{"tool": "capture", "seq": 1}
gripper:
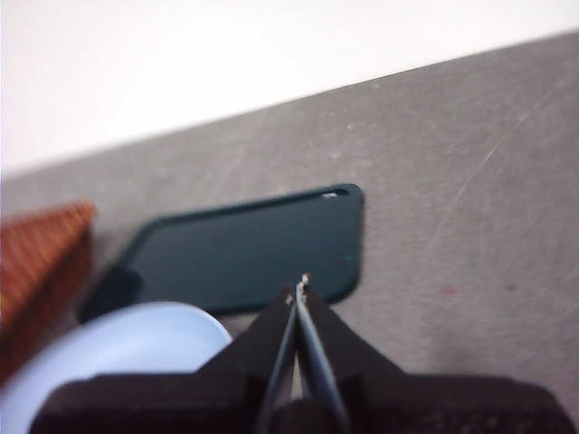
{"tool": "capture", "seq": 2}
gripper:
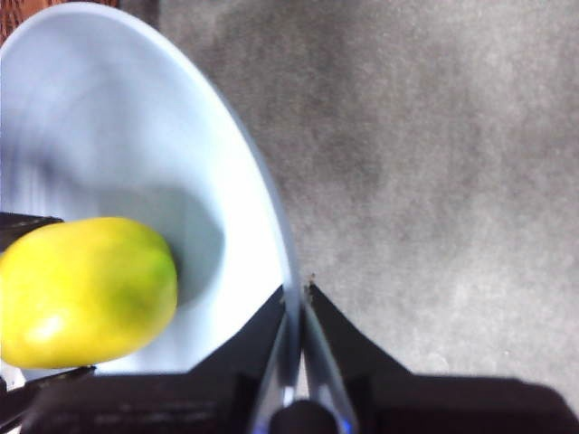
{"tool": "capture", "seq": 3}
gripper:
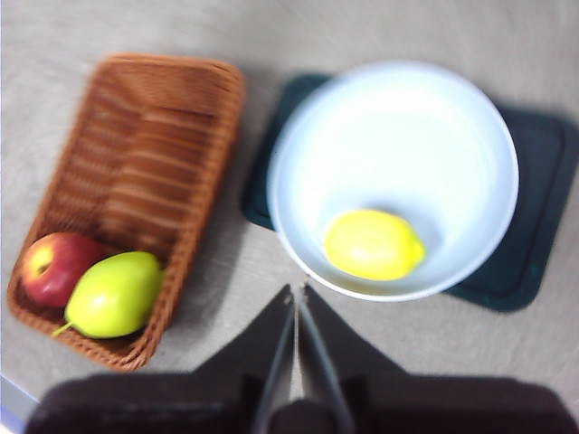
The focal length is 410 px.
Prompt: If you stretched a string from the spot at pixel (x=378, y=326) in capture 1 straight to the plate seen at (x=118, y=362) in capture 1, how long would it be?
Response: ~20.1 cm

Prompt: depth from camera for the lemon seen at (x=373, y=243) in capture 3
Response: ~29.4 cm

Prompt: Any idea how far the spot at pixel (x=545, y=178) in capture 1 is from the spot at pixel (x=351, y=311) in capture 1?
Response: ~20.8 cm

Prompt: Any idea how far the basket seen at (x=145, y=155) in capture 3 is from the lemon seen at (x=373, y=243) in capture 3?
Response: ~29.0 cm

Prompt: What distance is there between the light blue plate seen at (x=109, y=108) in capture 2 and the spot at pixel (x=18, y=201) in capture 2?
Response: ~7.8 cm

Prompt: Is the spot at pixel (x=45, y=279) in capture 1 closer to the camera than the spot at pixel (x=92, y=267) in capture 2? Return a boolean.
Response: false

